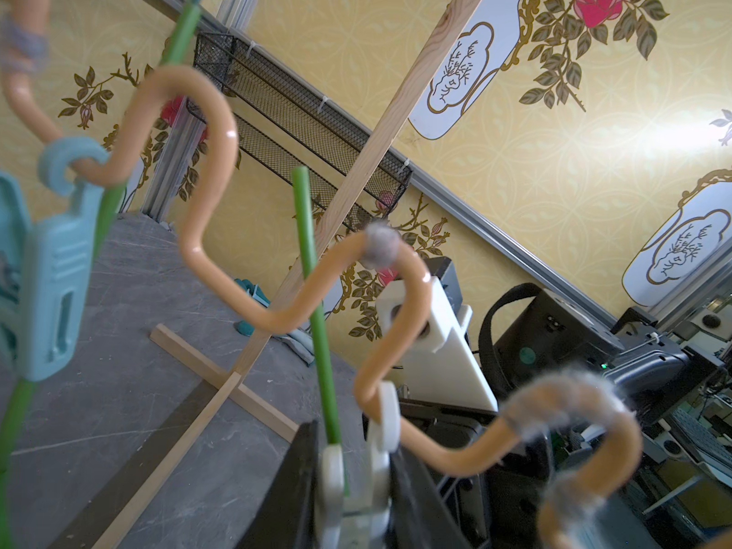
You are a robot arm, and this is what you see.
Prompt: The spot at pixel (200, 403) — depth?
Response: 409 mm

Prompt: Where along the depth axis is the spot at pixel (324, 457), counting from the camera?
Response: 77 mm

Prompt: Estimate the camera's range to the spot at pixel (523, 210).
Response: 655 mm

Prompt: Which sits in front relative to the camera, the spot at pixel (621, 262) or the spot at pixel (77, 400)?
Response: The spot at pixel (77, 400)

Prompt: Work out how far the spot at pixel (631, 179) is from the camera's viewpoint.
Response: 625 mm

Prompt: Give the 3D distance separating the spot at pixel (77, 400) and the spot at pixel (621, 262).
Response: 926 mm

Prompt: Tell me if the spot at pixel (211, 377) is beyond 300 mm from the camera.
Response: Yes

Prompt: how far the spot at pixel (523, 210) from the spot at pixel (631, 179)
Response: 196 mm

